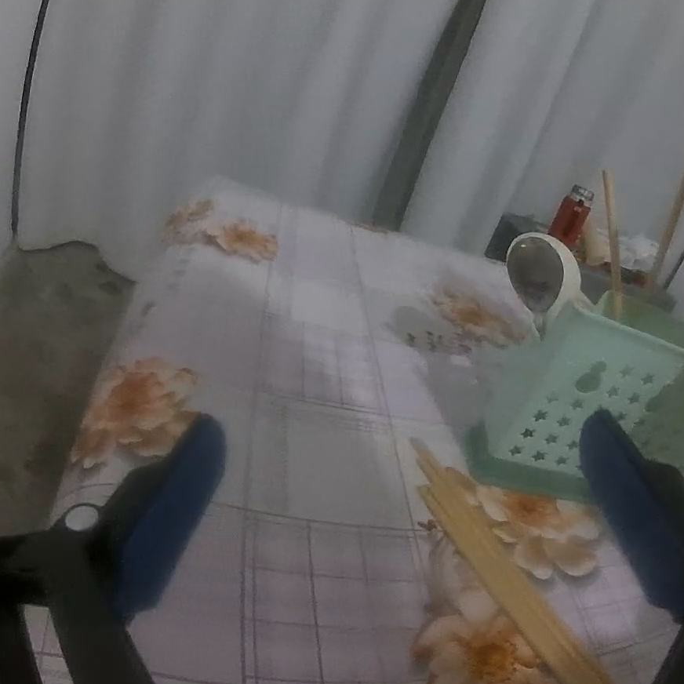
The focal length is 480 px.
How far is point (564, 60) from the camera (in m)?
1.07
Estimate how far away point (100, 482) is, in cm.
20.3
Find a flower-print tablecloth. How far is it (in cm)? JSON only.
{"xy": [324, 357], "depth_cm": 37.7}
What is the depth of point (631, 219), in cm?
150.3
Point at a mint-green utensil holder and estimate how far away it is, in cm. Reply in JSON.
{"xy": [606, 388], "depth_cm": 27.9}
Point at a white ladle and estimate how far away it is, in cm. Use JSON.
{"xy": [547, 278], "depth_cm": 29.5}
